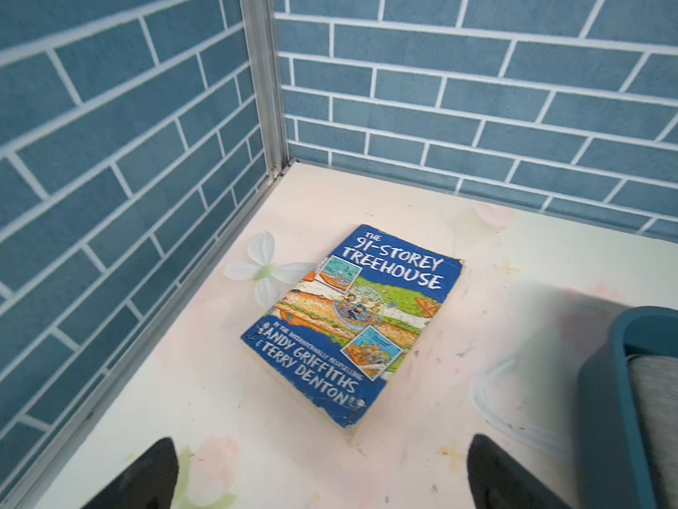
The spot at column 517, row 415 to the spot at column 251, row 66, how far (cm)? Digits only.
51.2
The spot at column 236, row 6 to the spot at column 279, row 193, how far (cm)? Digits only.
22.4
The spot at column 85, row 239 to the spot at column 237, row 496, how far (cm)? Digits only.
24.8
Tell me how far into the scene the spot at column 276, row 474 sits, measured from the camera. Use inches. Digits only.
8.7
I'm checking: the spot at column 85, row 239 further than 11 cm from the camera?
yes
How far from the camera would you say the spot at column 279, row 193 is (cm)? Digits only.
45.3
